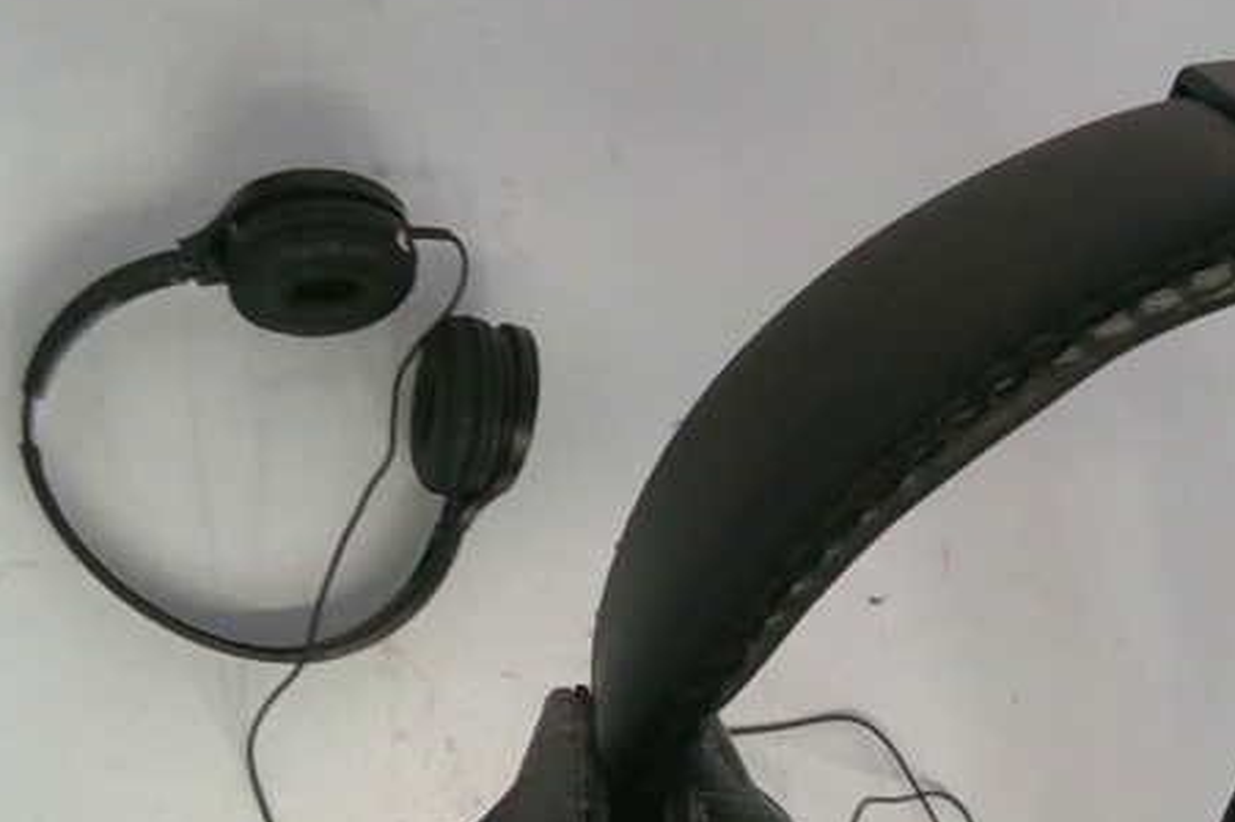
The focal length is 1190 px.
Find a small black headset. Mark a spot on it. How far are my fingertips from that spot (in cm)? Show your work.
Where the fingertips would meet: pixel (643, 715), depth ≈ 14.9 cm
Small black headset: pixel (309, 243), depth ≈ 40.3 cm
Forward = object depth - fingertip depth = 40.3 - 14.9 = 25.4 cm
Right of the fingertips ≈ -11.8 cm
Down from the fingertips ≈ -13.1 cm
Distance = √(forward² + right² + down²) = √(25.4² + (-11.8)² + (-13.1)²) = 30.9 cm
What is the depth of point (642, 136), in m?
0.53
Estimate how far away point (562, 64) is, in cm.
51.8
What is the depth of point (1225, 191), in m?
0.09
